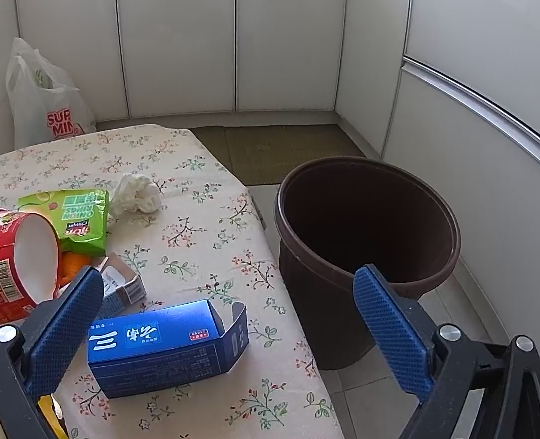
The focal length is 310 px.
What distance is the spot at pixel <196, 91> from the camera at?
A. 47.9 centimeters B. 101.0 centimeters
B

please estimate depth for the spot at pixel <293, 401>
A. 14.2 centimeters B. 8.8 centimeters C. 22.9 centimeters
C

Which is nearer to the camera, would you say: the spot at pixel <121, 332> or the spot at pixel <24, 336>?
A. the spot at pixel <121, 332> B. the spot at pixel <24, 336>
B

